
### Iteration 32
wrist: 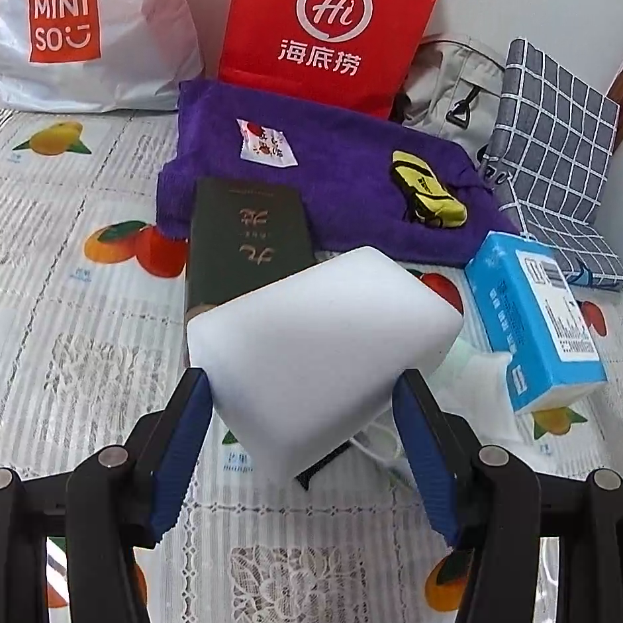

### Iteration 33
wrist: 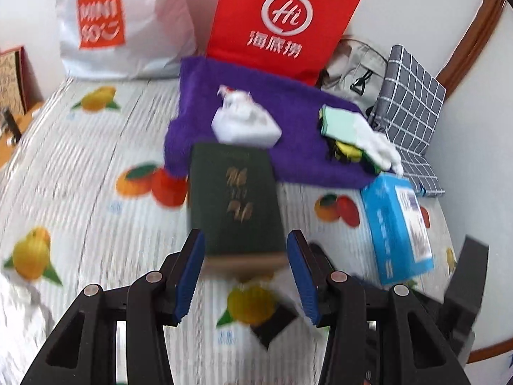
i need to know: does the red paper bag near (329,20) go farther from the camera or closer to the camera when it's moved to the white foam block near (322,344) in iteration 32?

closer

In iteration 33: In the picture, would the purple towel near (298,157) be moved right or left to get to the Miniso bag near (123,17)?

left

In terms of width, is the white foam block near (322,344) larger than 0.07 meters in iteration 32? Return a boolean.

false

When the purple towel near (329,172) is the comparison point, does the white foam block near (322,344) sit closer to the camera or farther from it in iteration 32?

closer

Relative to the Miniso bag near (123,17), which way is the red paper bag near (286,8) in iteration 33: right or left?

right

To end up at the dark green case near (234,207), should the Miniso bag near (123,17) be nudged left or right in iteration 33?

right

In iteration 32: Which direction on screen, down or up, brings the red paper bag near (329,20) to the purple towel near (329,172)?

down

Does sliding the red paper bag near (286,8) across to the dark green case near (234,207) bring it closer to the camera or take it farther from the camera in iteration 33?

closer

